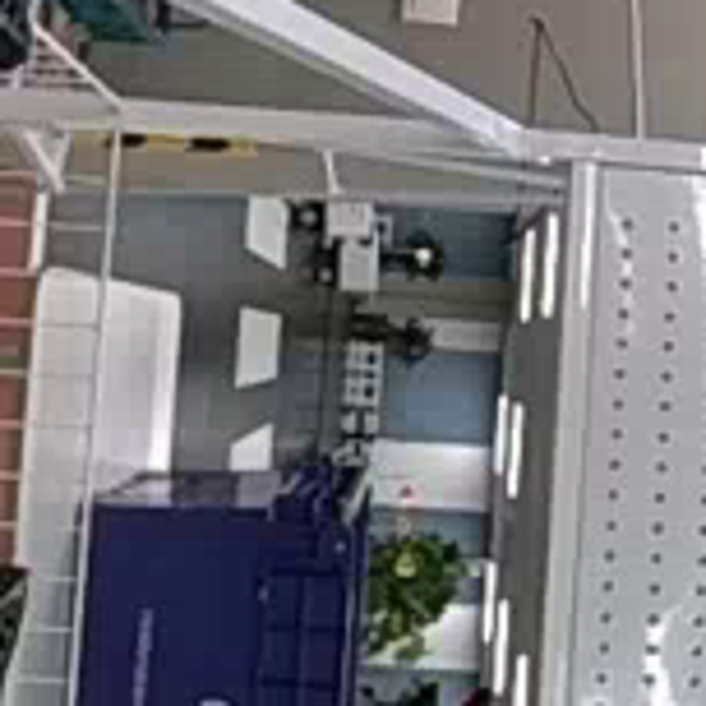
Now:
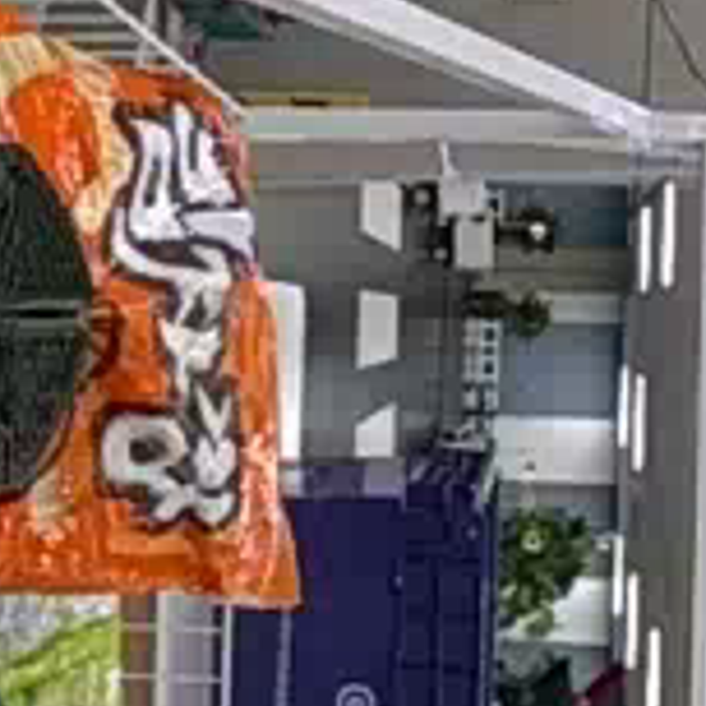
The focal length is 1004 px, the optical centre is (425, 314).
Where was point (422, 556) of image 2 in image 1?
[288, 570]
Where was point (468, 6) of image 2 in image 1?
[357, 19]
